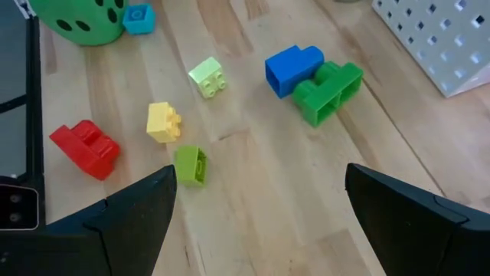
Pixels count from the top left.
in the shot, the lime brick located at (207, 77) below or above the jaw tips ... Above.
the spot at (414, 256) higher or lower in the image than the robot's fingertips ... Lower.
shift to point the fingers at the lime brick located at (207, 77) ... 1.9 in to the left / 0.9 in up.
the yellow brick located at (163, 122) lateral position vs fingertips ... 3.5 in to the left.
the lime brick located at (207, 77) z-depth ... 10.1 in.
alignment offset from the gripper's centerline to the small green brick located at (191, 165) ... 2.3 in to the left / 1.8 in down.
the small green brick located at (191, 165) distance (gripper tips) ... 5.0 in.
